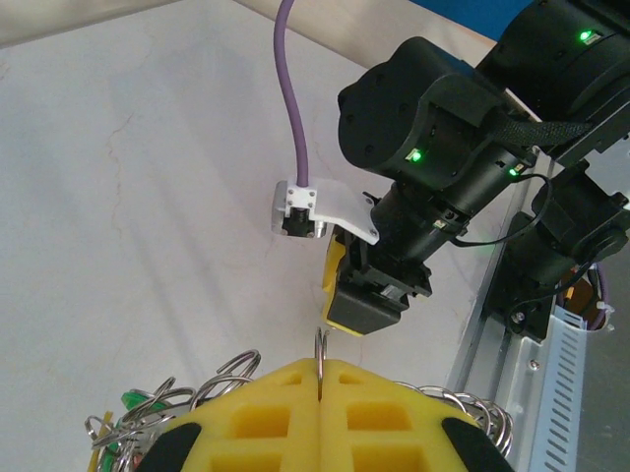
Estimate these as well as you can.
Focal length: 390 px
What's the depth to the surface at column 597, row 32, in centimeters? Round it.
20 centimeters

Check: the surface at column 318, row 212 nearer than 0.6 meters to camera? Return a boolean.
true

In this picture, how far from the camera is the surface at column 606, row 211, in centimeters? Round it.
36 centimeters

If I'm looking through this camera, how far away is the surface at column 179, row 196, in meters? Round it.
0.44 meters

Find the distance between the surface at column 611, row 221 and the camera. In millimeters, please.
359 millimeters

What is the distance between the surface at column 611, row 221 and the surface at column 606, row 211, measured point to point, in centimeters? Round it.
1 centimeter

